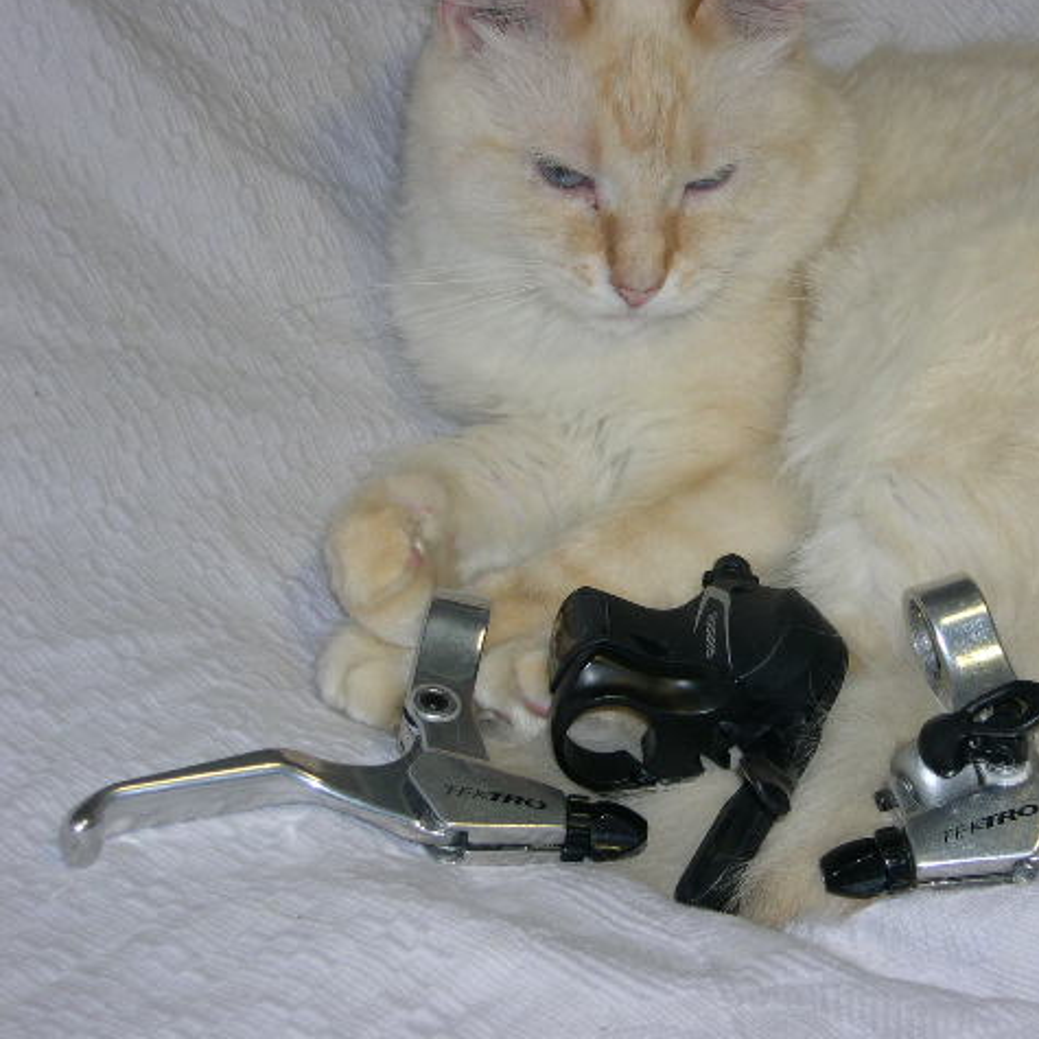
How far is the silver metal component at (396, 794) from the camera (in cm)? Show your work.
Edge pixels: (62, 825), (643, 822)
Real size ≈ 15.6 cm
Size in pixels = √((643 - 62)² + (825 - 822)²) = 581 px
Focal length ≈ 2710 px
Distance = focal length × real size / size in pixels = 2710 × 15.6 / 581 = 72.8 cm
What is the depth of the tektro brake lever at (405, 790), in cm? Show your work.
Edge pixels: (61, 829), (649, 829)
Real size ≈ 15.8 cm
Size in pixels = 649 - 61 = 588 px
Distance = focal length × real size / size in pixels = 2710 × 15.8 / 588 = 72.8 cm
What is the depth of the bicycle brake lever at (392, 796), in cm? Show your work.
Edge pixels: (62, 829), (649, 829)
Real size ≈ 15.7 cm
Size in pixels = 649 - 62 = 587 px
Distance = focal length × real size / size in pixels = 2710 × 15.7 / 587 = 72.5 cm
